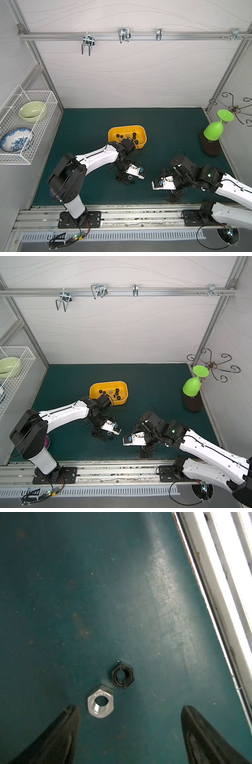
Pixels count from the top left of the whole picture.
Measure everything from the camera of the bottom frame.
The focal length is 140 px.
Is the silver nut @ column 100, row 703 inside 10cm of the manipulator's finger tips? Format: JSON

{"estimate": true}

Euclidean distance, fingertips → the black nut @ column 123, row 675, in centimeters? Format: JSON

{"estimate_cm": 4.9}

